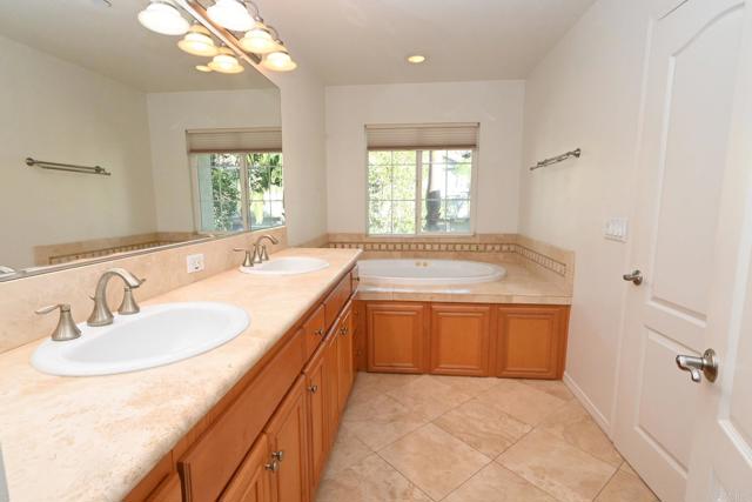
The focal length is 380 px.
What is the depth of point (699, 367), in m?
0.780
